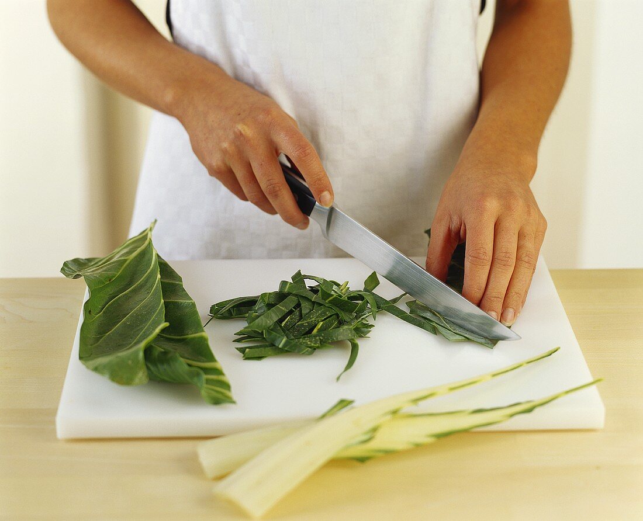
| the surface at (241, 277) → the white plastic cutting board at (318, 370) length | 20.1 centimeters |
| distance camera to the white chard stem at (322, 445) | 79.9 centimeters |
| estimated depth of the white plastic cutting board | 91.0 centimeters |
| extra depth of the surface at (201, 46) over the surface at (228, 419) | 34.6 centimeters |
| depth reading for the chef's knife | 101.8 centimeters |
